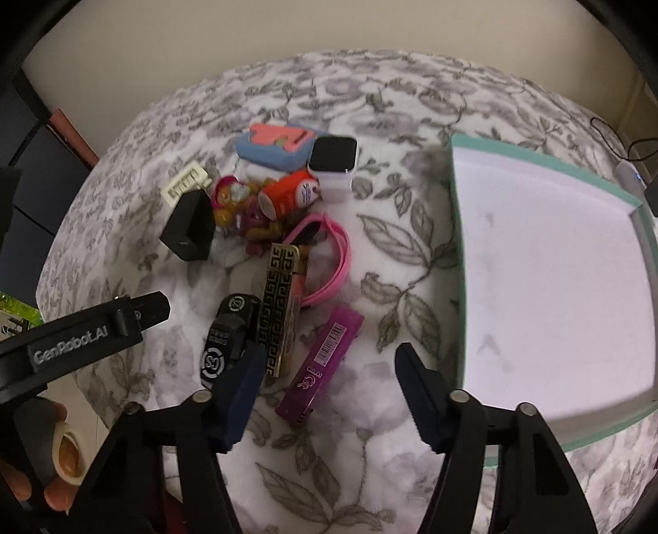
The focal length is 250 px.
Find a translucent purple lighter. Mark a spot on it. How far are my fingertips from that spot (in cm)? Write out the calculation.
Where the fingertips would meet: pixel (330, 351), depth ≈ 12.9 cm
Translucent purple lighter: pixel (339, 332), depth ≈ 14.7 cm
Ahead = object depth − fingertip depth = 14.7 − 12.9 = 1.8 cm
Right of the fingertips ≈ 0.6 cm
Down from the fingertips ≈ -0.7 cm
Straight-line distance = √(ahead² + right² + down²) = √(1.8² + 0.6² + (-0.7)²) = 2.0 cm
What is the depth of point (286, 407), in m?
0.137
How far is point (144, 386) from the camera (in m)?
0.168
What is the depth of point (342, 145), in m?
0.159
